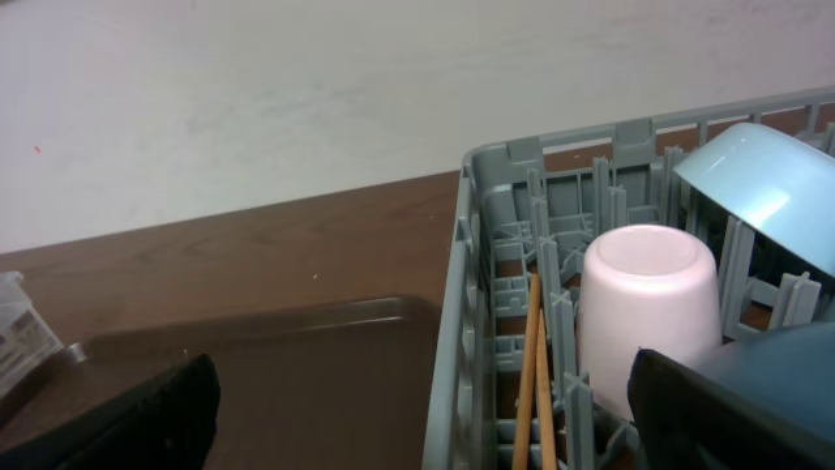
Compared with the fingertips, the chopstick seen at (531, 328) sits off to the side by 3 inches to the right.
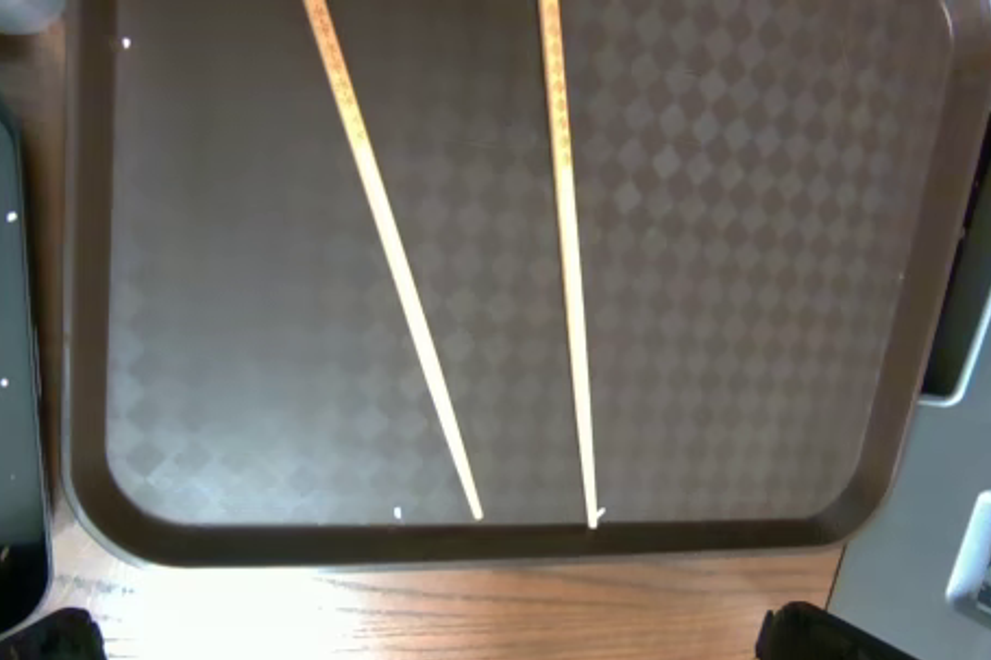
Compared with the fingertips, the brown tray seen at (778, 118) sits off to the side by 6 inches to the right.
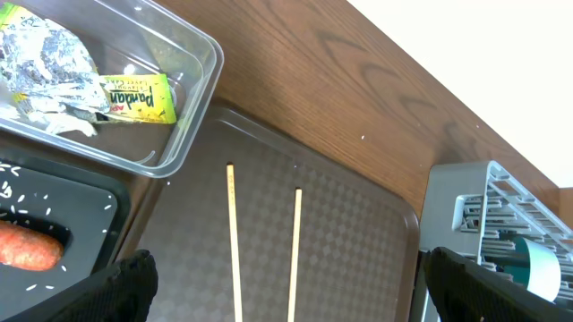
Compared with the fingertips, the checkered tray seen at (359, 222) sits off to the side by 4 inches to the right.
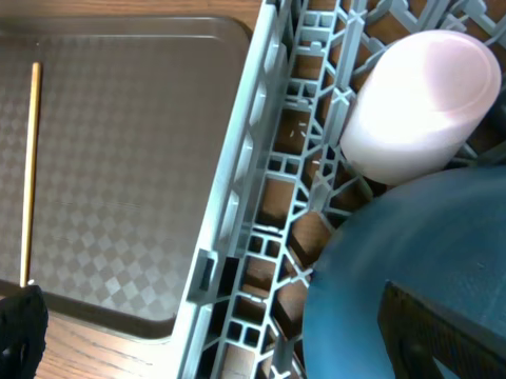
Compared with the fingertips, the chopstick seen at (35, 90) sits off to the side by 7 inches to the left.
